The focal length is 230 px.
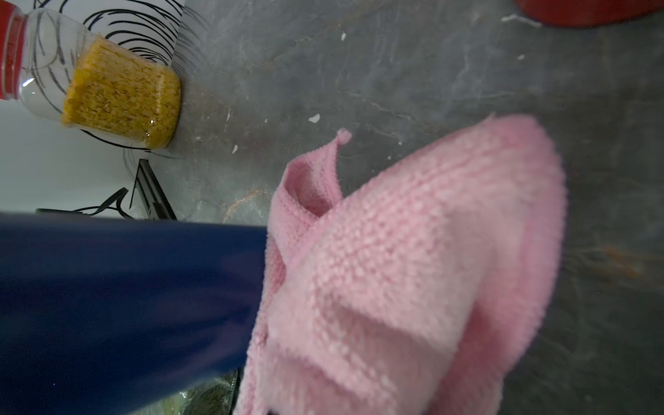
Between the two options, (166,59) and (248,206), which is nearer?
(248,206)

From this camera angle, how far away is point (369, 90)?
0.14 metres

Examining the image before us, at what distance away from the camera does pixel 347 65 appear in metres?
0.15

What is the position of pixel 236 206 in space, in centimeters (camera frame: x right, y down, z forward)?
(-8.8, -0.1, 23.2)

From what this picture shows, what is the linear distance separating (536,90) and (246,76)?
0.24 m

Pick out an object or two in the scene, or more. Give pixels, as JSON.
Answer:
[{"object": "pink cloth", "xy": [413, 269]}, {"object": "blue thermos", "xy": [125, 294]}]

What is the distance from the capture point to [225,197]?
0.819 ft

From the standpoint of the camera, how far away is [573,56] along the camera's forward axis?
0.08 m

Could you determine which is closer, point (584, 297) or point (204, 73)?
point (584, 297)

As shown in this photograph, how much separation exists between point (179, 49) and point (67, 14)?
0.604 ft

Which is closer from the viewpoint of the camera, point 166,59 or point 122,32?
point 122,32

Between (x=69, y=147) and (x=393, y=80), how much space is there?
65.9 centimetres

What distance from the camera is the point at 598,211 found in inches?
2.97

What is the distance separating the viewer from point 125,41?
46.1cm

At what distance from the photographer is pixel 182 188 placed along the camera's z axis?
0.34m

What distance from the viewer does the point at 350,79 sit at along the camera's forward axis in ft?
0.49

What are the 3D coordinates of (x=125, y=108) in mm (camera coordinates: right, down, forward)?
(-296, -136, 343)

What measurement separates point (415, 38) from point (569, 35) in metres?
0.06
